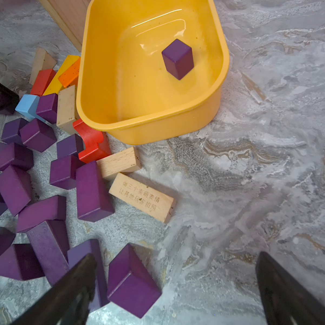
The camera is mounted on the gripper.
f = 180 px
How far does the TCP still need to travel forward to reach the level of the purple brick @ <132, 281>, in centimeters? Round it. 4
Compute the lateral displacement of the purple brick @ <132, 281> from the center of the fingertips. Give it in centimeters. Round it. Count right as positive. -4
